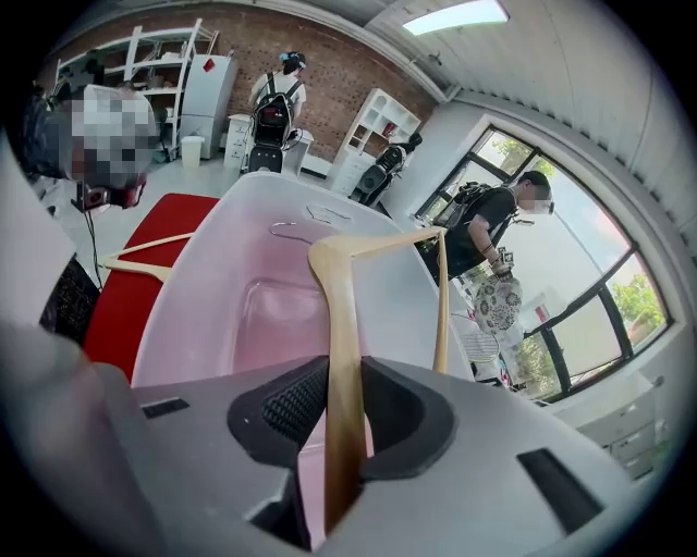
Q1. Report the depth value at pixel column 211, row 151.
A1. 71.8 inches

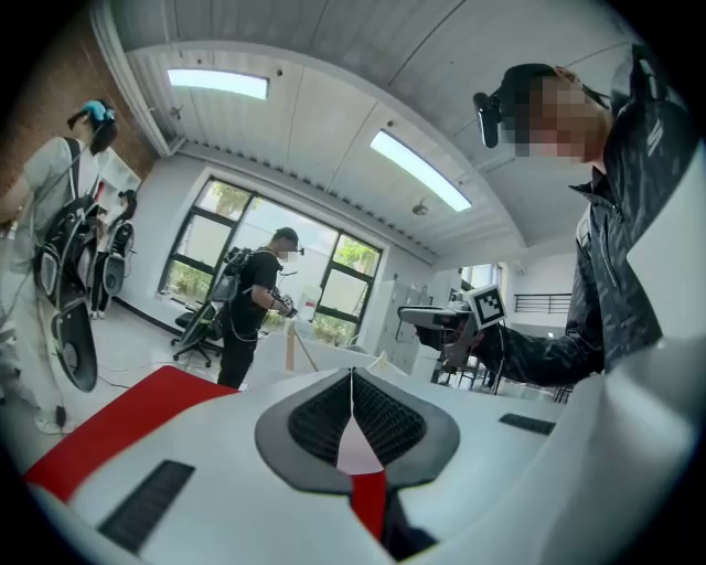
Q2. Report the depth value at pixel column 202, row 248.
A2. 87.6 inches

